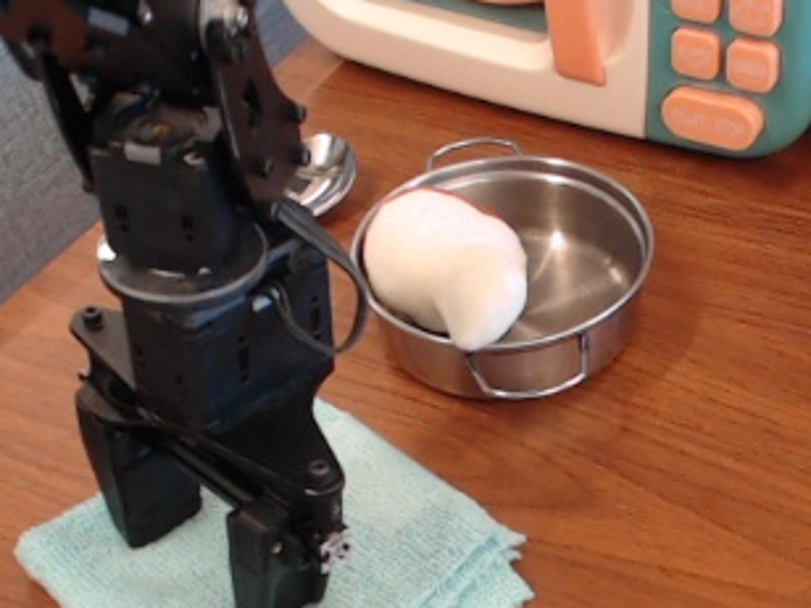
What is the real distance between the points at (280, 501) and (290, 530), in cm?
0.9
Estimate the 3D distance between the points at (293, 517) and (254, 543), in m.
0.012
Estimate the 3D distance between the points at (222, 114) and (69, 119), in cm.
4.1
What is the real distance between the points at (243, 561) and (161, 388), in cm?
4.9
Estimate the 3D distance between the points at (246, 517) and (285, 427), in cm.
2.5
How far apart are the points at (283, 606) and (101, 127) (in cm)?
14.0
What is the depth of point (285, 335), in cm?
41.5
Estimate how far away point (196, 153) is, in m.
0.361
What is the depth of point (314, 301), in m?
0.417
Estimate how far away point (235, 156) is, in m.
0.363
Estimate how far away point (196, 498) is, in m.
0.477
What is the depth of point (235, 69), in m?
0.352
